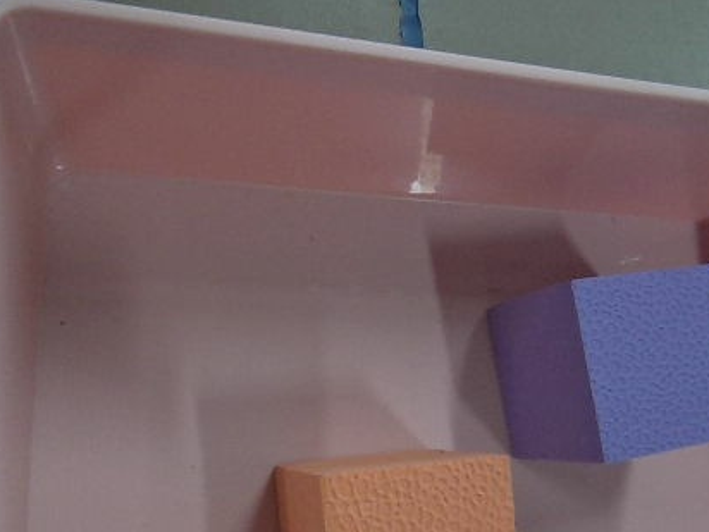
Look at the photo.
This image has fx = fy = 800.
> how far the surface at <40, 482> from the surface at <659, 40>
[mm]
Approximately 320 mm
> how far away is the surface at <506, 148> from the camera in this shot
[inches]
Approximately 10.7 in
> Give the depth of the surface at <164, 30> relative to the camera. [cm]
Approximately 19.5 cm
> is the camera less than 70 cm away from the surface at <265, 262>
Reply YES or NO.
YES
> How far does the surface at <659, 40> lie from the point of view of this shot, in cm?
Approximately 37.2 cm
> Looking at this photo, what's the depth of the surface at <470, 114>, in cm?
Approximately 24.3 cm
